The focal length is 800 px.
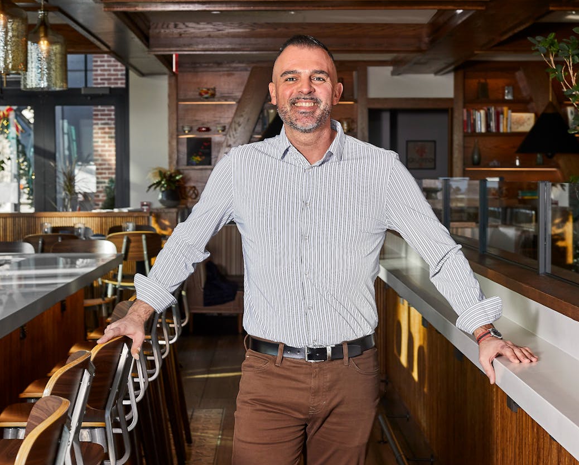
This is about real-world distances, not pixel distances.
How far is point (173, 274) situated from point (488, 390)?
1188mm

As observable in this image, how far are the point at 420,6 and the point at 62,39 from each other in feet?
10.5

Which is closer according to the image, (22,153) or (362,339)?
(362,339)

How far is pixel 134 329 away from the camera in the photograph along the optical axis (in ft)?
7.10

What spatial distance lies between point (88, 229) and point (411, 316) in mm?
5233

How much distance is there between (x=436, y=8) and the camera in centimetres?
664

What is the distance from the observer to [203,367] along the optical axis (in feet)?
21.5

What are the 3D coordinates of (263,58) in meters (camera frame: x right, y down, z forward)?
(-0.35, -2.37, 10.86)

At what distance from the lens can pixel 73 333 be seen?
15.8 feet

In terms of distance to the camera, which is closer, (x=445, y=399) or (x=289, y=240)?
(x=289, y=240)

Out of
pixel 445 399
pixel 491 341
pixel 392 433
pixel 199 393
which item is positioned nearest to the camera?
pixel 491 341

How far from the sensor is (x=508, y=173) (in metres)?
10.9

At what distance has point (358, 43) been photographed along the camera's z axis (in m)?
9.06

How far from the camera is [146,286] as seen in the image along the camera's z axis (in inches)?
87.0

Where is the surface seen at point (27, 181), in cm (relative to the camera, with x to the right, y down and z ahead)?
(-375, -73, 1138)

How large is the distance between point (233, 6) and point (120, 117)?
16.6ft

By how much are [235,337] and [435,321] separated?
16.7ft

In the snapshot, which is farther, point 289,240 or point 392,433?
point 392,433

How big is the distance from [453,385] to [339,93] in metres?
1.57

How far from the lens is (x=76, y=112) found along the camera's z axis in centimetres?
1137

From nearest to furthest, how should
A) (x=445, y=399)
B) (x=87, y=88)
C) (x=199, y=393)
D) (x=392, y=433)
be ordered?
(x=445, y=399) → (x=392, y=433) → (x=199, y=393) → (x=87, y=88)

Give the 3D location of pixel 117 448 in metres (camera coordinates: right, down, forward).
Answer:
(-0.60, 0.76, 2.77)

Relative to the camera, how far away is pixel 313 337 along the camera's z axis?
7.14 ft
